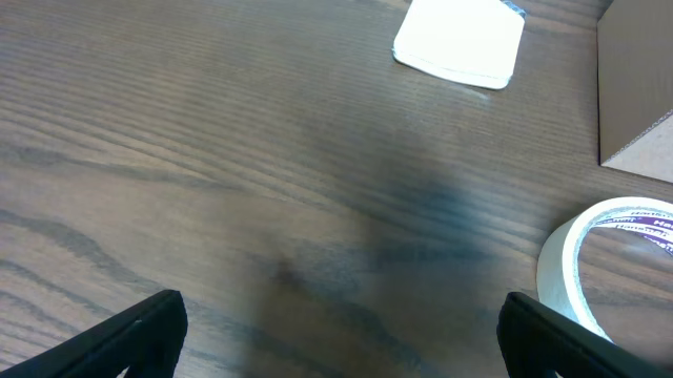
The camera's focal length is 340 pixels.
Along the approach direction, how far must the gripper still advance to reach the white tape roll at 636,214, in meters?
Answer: That'd be 0.077 m.
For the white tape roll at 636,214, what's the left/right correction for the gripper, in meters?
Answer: 0.150 m right to line up with the white tape roll at 636,214.
